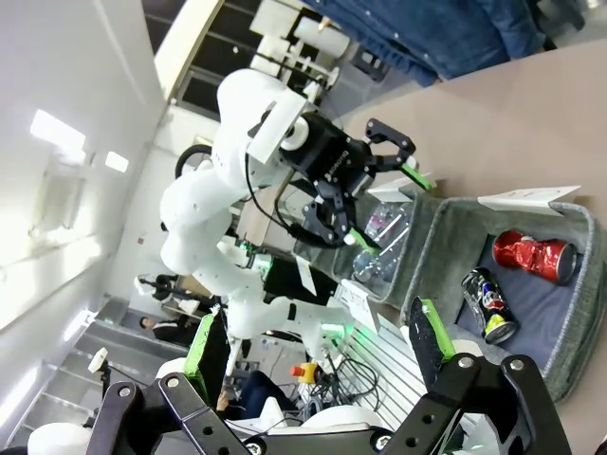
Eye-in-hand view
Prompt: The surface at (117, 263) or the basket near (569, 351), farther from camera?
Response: the surface at (117, 263)

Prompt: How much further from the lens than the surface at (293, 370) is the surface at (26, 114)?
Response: approximately 46 cm

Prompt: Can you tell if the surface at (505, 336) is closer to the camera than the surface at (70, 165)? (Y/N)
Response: Y

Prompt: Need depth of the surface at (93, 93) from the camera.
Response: approximately 261 cm

